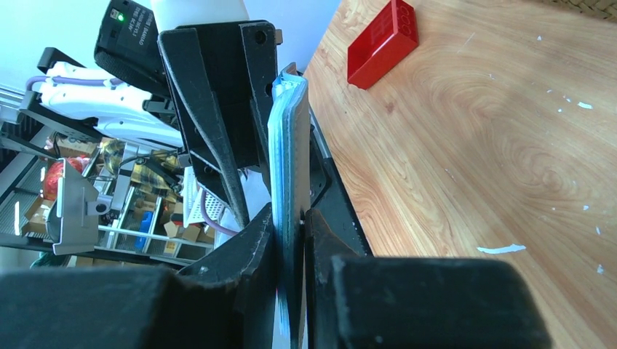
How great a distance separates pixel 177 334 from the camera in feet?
0.13

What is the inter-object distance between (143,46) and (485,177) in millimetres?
287

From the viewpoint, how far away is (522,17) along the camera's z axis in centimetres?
25.1

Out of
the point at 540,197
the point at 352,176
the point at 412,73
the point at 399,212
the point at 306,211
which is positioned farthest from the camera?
the point at 352,176

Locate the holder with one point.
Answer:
[292,131]

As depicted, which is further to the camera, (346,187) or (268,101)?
(346,187)

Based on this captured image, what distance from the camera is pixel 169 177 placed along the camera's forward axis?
1375mm

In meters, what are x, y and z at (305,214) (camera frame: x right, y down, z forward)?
(0.000, 0.017, 0.123)

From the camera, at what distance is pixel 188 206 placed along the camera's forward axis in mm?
1011

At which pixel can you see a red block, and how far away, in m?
(382, 41), 0.394 m

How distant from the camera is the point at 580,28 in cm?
21.0

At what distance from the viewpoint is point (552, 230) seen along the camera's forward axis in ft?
0.63

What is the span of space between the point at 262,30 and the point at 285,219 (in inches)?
5.46

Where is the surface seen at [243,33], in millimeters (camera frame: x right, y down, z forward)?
(-38, -85, 189)

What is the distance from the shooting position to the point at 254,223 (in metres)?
0.12

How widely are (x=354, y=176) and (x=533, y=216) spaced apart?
22.0 cm

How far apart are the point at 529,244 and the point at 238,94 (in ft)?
0.71

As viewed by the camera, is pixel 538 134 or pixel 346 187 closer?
pixel 538 134

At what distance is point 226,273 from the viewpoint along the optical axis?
0.242ft
